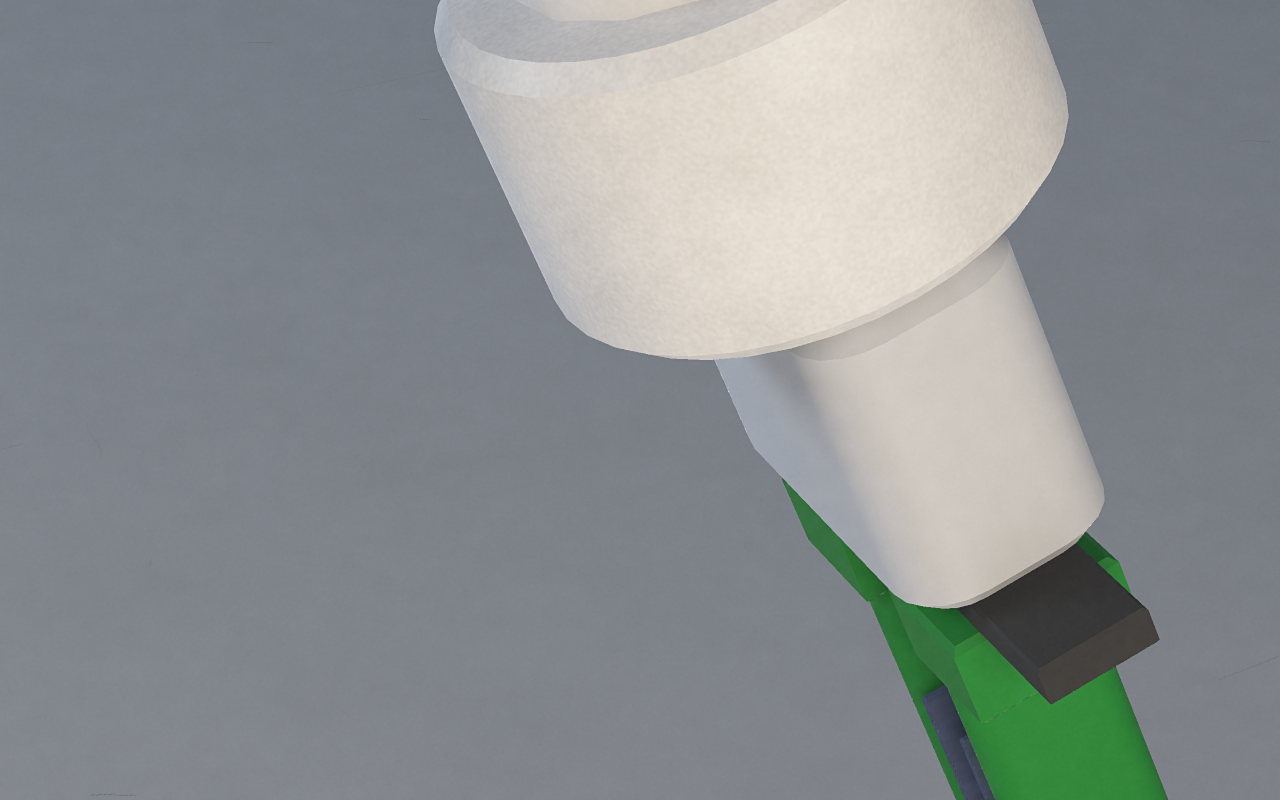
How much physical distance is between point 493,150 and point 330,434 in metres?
0.910

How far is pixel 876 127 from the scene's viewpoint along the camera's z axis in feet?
1.463

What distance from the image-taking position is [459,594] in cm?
124.5

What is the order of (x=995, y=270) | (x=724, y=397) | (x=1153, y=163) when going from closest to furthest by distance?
1. (x=995, y=270)
2. (x=724, y=397)
3. (x=1153, y=163)

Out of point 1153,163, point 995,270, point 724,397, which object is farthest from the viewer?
point 1153,163

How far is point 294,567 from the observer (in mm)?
1263

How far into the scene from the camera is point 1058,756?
1.700 ft

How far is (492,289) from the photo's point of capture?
1.511 m

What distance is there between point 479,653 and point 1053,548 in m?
0.730

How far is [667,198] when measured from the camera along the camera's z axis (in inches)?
17.66

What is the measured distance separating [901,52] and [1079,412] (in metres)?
0.964

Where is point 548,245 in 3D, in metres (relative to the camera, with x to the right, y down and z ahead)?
(-0.011, -0.019, 0.469)

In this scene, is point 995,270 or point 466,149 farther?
point 466,149

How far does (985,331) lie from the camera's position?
0.466m

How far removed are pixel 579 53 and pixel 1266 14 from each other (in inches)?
58.52

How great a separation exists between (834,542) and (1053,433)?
5.8cm

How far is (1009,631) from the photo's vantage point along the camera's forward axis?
47.9 centimetres

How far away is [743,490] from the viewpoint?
1.327 meters

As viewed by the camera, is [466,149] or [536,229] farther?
[466,149]

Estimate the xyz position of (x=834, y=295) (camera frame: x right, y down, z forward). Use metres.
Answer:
(0.024, -0.013, 0.455)

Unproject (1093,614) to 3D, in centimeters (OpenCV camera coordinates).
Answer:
(5.8, 2.7, 47.6)

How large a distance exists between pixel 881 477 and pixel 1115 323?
1024 millimetres
